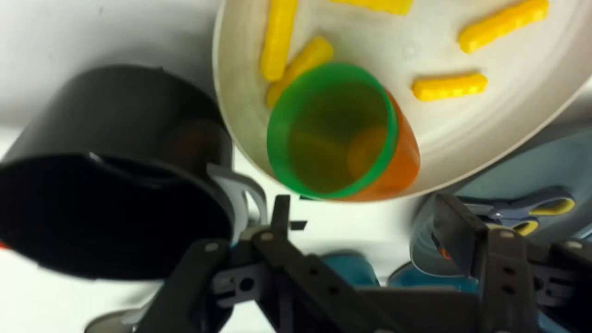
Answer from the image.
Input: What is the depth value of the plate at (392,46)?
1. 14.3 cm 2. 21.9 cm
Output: 2
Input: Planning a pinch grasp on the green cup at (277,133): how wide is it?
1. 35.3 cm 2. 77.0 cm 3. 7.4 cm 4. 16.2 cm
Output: 3
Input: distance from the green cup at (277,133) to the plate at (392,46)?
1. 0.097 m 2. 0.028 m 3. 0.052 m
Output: 1
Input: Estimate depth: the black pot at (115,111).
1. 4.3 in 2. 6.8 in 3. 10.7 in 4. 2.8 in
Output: 2
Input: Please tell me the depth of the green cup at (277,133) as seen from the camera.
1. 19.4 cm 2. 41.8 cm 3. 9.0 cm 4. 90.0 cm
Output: 1
